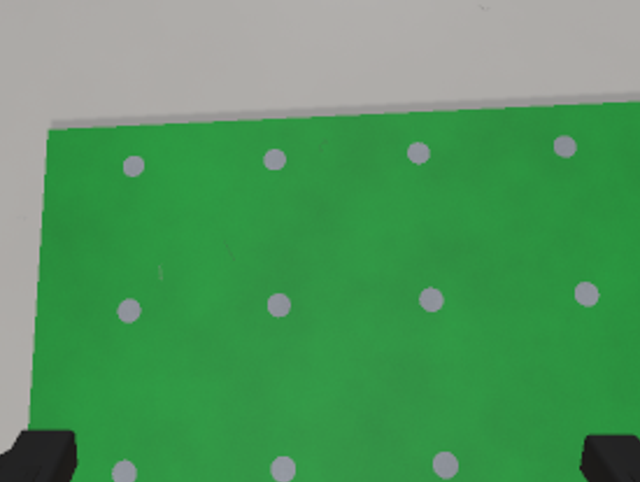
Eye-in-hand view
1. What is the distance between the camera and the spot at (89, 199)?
25.0 cm
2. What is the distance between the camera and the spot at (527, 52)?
26.1 cm
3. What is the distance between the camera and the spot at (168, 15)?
26.4 cm
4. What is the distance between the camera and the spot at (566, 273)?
24.5 cm
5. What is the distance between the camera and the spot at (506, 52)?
26.1 cm
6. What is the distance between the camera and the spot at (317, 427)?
23.8 cm
